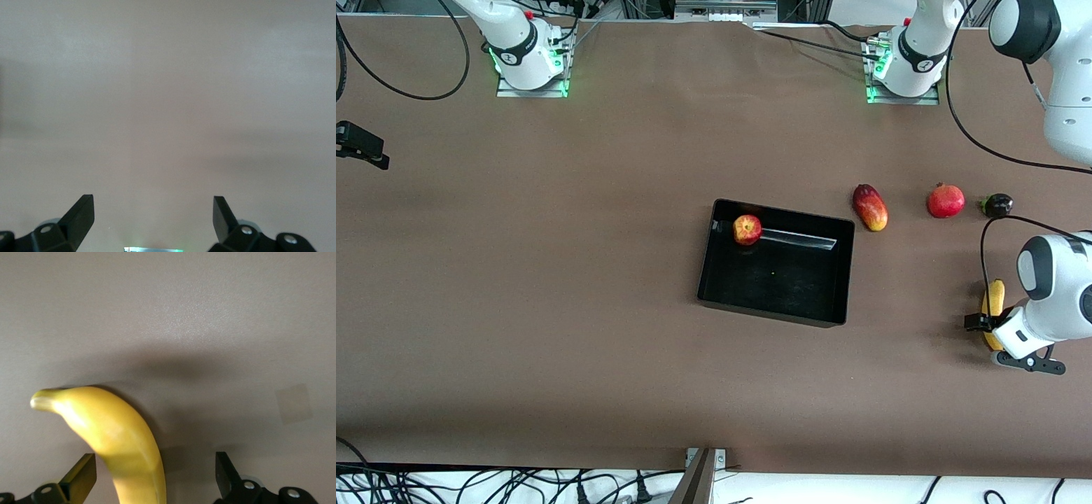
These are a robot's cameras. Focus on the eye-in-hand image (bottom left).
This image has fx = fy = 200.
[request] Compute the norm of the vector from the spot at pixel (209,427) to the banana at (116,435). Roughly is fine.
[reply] It comes to 3 inches.
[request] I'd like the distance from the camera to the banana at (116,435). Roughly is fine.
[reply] 5 inches or so.
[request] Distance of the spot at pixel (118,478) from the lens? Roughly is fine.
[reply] 5 inches or so.
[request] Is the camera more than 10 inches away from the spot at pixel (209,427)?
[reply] No
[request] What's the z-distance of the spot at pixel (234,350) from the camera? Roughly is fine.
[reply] Close to 6 inches.
